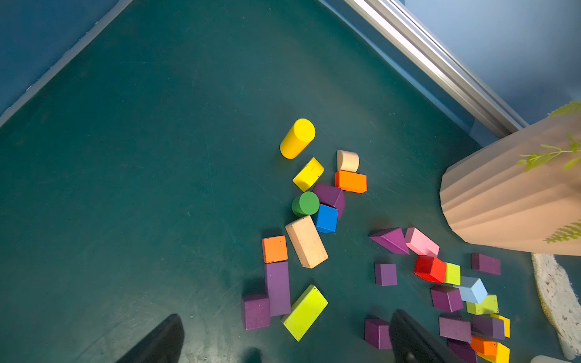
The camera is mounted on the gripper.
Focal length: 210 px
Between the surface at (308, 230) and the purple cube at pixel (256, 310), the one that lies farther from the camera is the surface at (308, 230).
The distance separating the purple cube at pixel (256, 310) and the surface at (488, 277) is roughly 18.1 inches.
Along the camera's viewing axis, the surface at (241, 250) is 10.3 inches out.
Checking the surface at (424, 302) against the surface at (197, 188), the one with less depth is the surface at (197, 188).
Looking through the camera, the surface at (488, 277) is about 15.8 inches away.
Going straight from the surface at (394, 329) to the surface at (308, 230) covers 7.4 inches.
